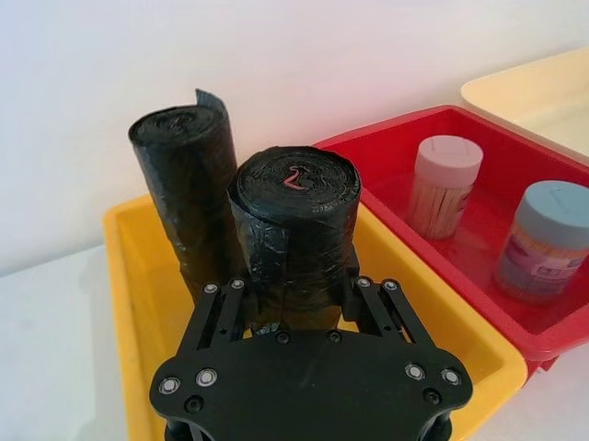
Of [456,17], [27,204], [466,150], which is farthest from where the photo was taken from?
[456,17]

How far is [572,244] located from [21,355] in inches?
15.60

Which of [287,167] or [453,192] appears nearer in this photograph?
[287,167]

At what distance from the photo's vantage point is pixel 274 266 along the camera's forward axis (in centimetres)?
13.7

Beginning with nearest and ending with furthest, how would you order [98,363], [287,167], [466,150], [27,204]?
[287,167] → [98,363] → [466,150] → [27,204]

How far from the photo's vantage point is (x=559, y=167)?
0.300 m

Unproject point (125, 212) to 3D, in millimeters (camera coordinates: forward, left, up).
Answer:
(281, 132, 9)

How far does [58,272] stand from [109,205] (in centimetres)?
7.7

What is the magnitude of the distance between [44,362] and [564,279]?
38.0cm

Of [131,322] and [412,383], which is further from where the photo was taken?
[131,322]

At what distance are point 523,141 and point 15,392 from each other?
44.9cm

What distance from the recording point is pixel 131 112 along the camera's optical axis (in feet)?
1.037

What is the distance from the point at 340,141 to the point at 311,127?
0.074m

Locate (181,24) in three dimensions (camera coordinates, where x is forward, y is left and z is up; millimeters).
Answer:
(295, 93, 165)

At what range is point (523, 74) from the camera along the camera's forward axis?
1.473 ft

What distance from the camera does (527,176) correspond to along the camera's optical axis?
0.327m

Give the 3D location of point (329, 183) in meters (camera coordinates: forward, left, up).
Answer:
(0.129, -0.012, 0.015)

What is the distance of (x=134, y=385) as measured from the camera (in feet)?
0.572

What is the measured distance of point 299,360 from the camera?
0.347ft

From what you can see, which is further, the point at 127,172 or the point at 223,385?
the point at 127,172

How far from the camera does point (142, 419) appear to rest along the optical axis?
0.532 feet

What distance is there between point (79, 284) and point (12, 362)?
7.6 cm

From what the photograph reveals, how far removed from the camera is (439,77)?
1.470 feet
